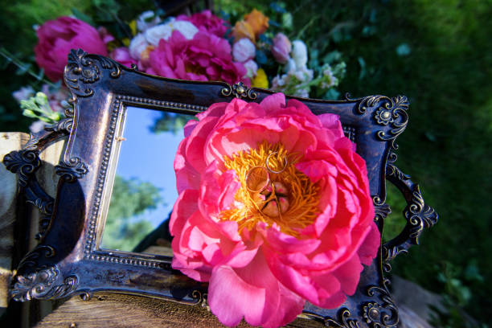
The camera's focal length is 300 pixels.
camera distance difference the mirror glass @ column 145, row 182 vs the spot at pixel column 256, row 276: 0.06 meters
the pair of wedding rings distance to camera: 0.23 meters
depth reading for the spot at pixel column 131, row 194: 0.26 meters
